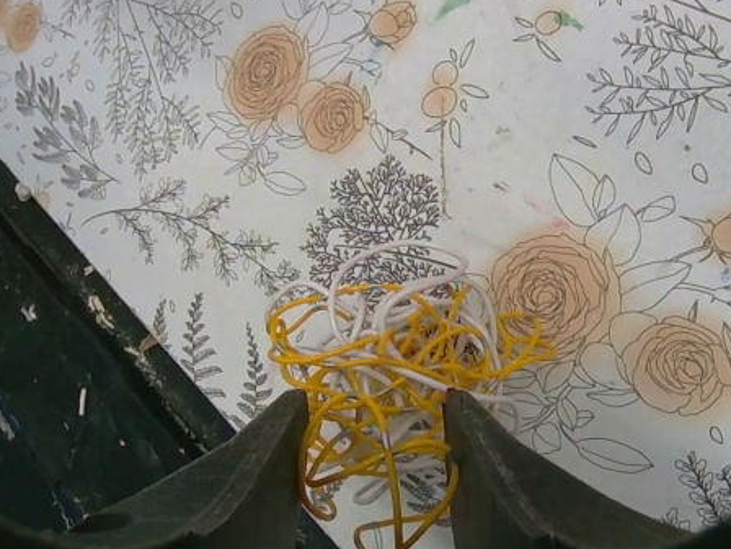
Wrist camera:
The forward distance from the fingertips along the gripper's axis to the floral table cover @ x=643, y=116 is 8.5 centimetres.
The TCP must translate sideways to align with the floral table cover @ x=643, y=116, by 7.8 centimetres right.
